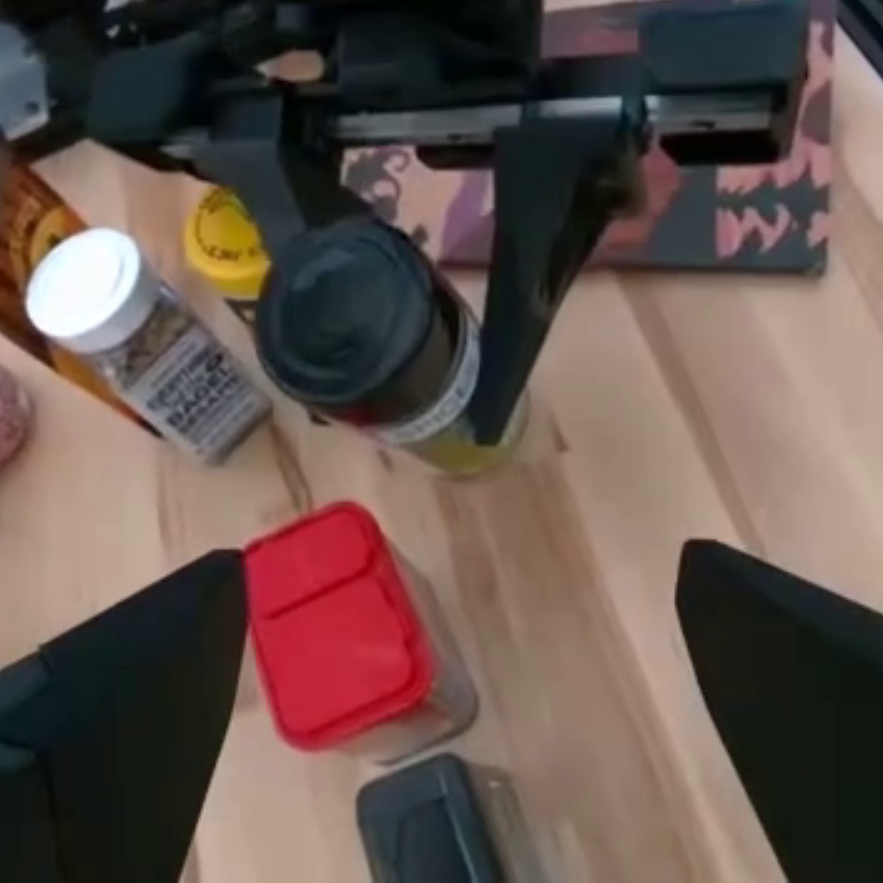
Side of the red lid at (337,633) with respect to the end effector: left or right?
Pretty sure it's left.
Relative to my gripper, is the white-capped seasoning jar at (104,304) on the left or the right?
Going by the photo, left.
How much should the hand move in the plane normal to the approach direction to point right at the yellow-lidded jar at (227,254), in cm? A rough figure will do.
You'd move 7 centimetres left and 2 centimetres up.
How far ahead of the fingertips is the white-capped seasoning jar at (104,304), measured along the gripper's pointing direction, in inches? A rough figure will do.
Something like 7 inches.
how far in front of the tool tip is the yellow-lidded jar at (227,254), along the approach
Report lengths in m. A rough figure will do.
Looks like 0.17 metres.
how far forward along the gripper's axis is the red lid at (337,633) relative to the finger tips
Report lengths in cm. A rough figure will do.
Roughly 10 centimetres ahead of the tips.
